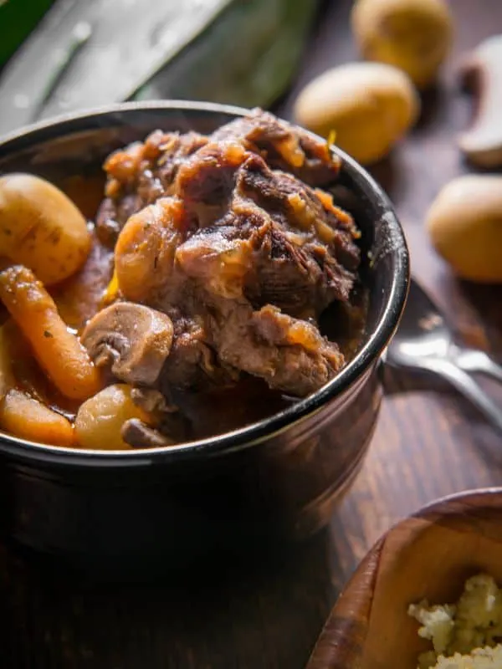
For this image, determine the depth of the baby potato @ x=360, y=108.

22.7 inches.

Need depth of the sliced mushroom @ x=130, y=341 from the camera.

14.2 inches.

I'd like the distance from the camera to the potato chunk @ x=106, y=418.

14.1 inches.

What is the depth value of the spot at pixel x=311, y=176?

16.1 inches.

Range to the spot at pixel x=13, y=234?

15.6 inches.

Tell me which of the spot at pixel x=312, y=163 and the spot at pixel x=428, y=75 sits nearer to the lens.

The spot at pixel x=312, y=163.

